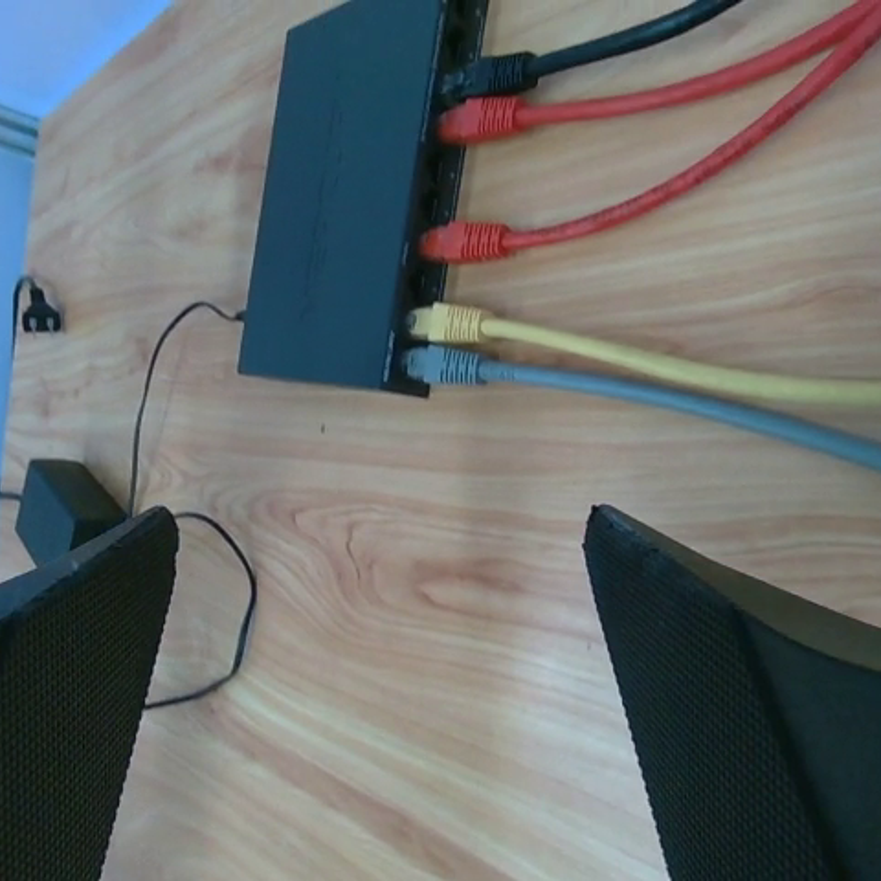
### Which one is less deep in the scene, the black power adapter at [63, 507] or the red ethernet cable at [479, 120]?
red ethernet cable

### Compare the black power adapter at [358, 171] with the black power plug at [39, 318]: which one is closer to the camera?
black power adapter

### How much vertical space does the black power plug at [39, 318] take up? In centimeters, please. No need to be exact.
2

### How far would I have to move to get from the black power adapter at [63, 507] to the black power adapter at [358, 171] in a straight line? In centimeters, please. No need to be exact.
29

